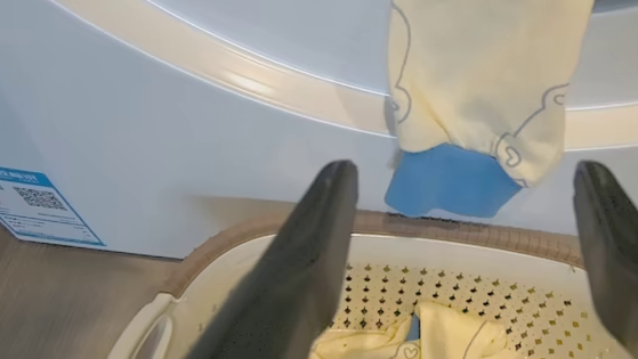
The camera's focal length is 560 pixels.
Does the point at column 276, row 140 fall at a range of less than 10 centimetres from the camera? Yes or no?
No

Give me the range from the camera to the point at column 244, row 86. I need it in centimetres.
27.2

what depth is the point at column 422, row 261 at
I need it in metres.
0.369

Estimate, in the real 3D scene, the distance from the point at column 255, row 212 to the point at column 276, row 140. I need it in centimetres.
8.9

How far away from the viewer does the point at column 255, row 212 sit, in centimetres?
38.0

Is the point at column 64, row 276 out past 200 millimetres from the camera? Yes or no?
Yes

